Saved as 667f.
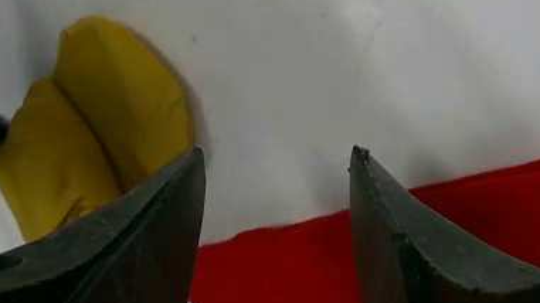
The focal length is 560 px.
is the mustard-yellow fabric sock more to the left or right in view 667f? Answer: left
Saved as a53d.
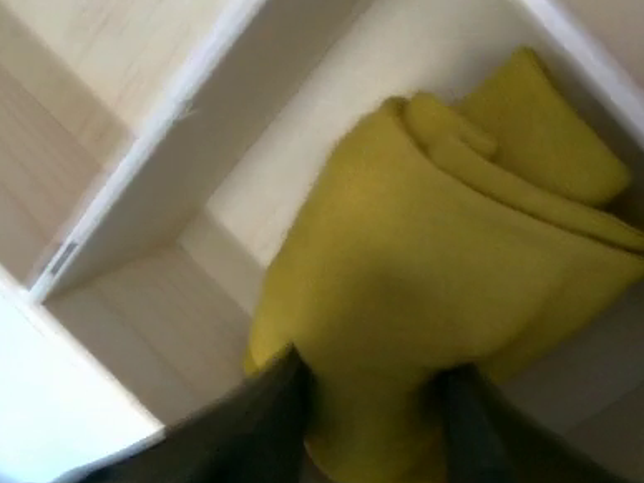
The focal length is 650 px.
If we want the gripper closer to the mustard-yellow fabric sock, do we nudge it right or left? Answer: right
